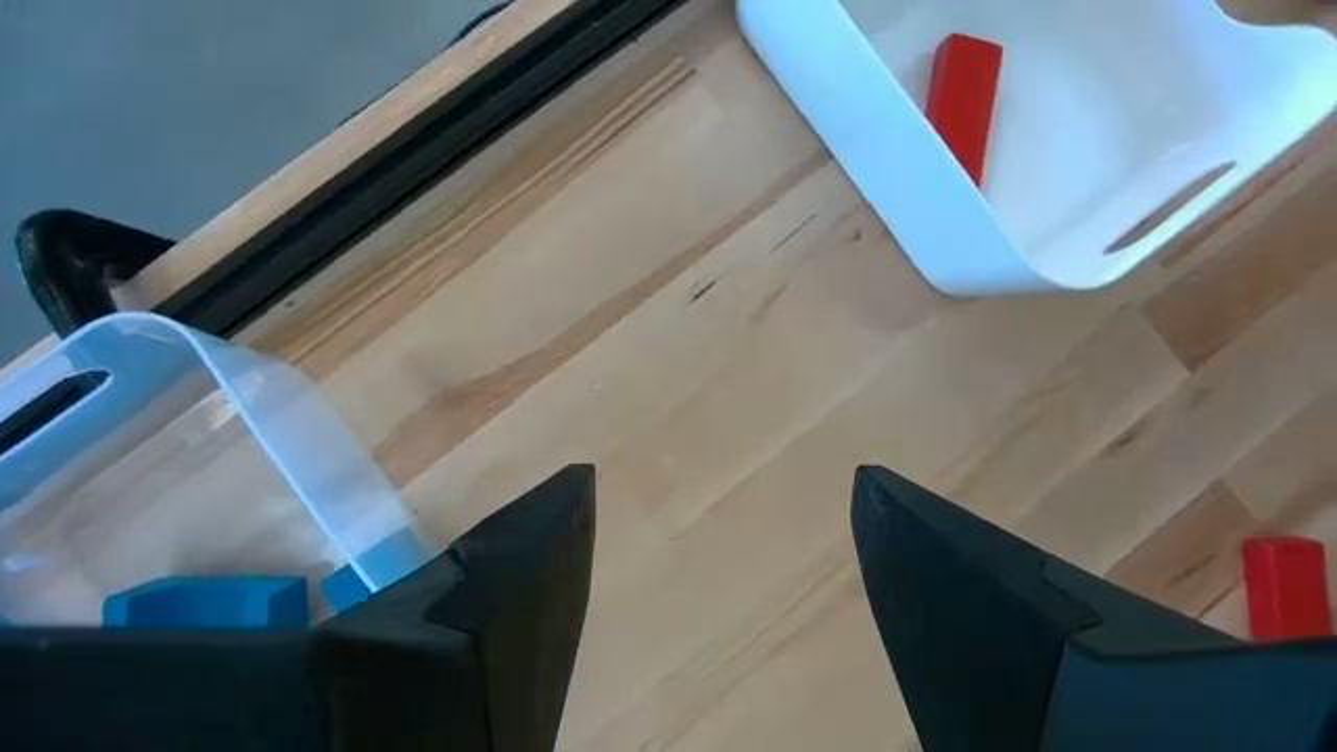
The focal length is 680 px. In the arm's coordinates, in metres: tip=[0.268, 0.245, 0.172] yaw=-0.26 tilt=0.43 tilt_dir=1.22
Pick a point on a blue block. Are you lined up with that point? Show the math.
Blue block: pixel (174, 602)
Spot straight below the gripper: (680, 458)
Error right in the image ≈ -0.198 m
Error up in the image ≈ -0.055 m
Image right, in the arm's axes = (cos(yaw), sin(yaw)) = (cos(-0.26), sin(-0.26)) = (0.966, -0.257)
Image up, in the arm's axes = (-sin(yaw), cos(yaw)) = (0.257, 0.966)
Move = error right * image right + error up * image up = -0.198 * (0.966, -0.257) + (-0.055) * (0.257, 0.966) = (-0.205, -0.002) m
New position = tip + move = (0.268, 0.245) + (-0.205, -0.002) = (0.063, 0.243) m
Distance to move = sqrt((-0.205)^2 + (-0.002)^2) = 0.205 m
Lined up (within 0.02 m)? 0.205 >= 0.02, so no
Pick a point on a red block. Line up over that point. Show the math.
Red block: pixel (968, 63)
Spot straight below the gripper: (680, 458)
Error right in the image ≈ 0.124 m
Error up in the image ≈ 0.171 m
Image right, in the arm's axes = (cos(yaw), sin(yaw)) = (cos(-0.26), sin(-0.26)) = (0.966, -0.257)
Image up, in the arm's axes = (-sin(yaw), cos(yaw)) = (0.257, 0.966)
Move = error right * image right + error up * image up = 0.124 * (0.966, -0.257) + 0.171 * (0.257, 0.966) = (0.164, 0.133) m
New position = tip + move = (0.268, 0.245) + (0.164, 0.133) = (0.432, 0.378) m
Distance to move = sqrt(0.164^2 + 0.133^2) = 0.211 m
Lined up before the move (within 0.02 m)? 0.211 >= 0.02, so no
